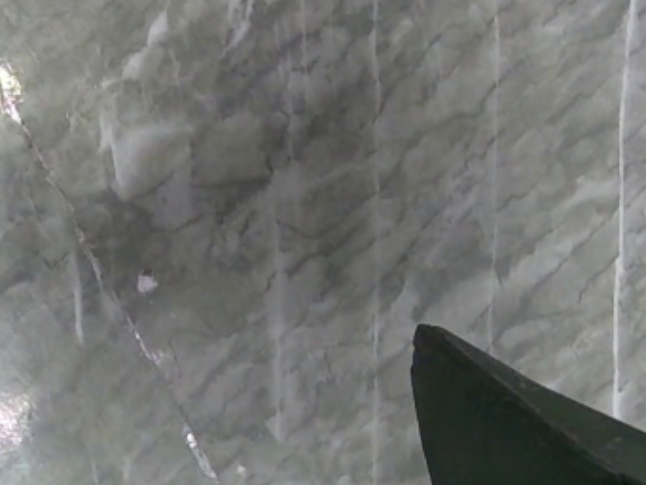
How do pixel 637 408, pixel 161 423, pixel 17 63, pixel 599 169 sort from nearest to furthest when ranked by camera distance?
pixel 17 63
pixel 161 423
pixel 599 169
pixel 637 408

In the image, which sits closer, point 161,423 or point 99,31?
point 99,31

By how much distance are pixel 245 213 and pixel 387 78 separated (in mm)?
52

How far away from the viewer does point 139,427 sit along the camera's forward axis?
200 millimetres

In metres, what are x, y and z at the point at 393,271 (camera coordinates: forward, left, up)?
(0.212, -0.019, -0.008)

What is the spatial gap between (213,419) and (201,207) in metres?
0.060

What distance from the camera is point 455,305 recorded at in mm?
220

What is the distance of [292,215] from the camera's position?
20.1 cm

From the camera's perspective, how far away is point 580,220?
226 mm

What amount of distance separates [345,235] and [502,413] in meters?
0.107

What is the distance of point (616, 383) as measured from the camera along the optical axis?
0.240 metres

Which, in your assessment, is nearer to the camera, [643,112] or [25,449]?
[25,449]

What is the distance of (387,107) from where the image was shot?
7.97 inches

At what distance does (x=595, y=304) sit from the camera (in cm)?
23.2

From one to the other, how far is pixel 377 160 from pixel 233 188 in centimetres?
4.0

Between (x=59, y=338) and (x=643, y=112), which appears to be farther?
(x=643, y=112)

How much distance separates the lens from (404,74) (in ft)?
0.663

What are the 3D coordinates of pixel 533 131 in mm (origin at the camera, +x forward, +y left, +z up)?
(216, -58, 31)

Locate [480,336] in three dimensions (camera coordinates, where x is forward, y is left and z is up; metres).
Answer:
(0.224, -0.045, -0.027)

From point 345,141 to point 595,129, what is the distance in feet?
0.242

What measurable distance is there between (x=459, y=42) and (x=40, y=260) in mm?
125

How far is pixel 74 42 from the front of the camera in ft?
0.579

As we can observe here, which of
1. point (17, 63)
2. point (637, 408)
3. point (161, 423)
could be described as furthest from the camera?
point (637, 408)
